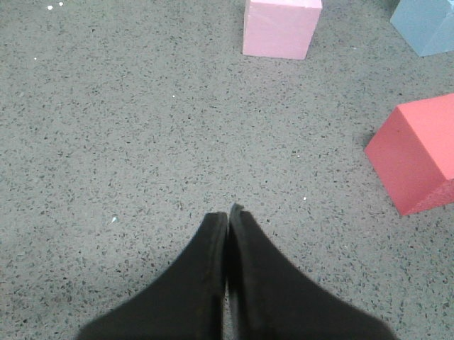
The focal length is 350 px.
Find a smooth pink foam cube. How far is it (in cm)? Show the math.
Pixel: (281, 27)
Endpoints: (244, 26), (314, 30)
Size in pixels = sqrt((314 - 244)**2 + (30 - 26)**2) = 70 px
True size ~ 6.4 cm
Distance from the camera = focal length * true size / size in pixels = 350 * 6.4 / 70 = 32.0 cm
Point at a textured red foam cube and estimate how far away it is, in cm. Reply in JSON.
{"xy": [419, 156], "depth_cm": 23.4}
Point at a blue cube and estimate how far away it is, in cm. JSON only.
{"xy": [428, 25], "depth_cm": 34.4}
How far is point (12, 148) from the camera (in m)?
0.274
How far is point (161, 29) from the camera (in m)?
0.359
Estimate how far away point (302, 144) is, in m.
0.294
